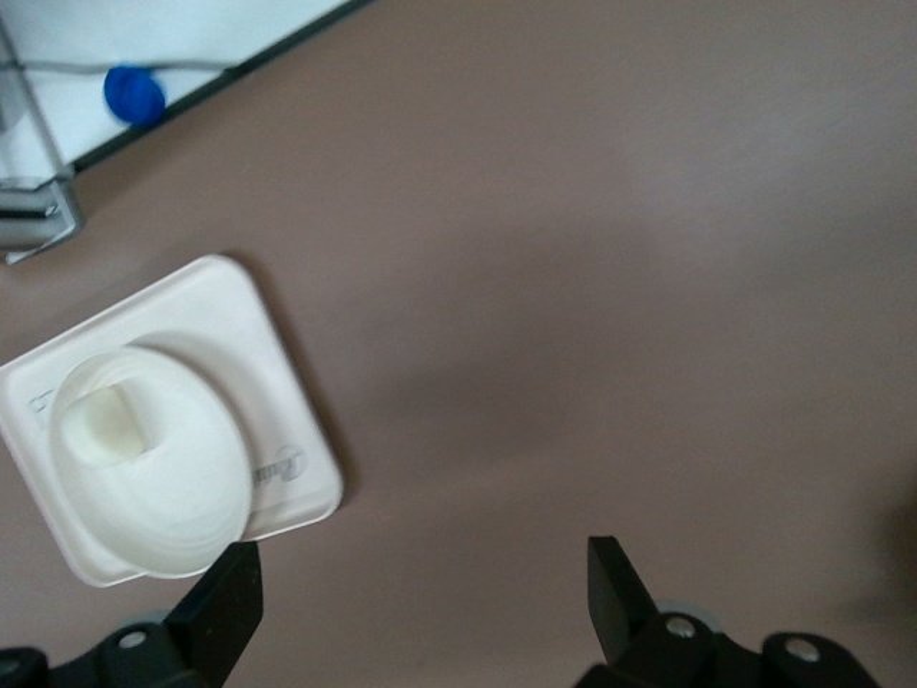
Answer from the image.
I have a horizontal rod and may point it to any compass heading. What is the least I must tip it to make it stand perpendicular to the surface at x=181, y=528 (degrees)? ~85 degrees.
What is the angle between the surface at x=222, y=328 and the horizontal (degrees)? ~1 degree.
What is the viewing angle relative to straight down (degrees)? ~20 degrees.
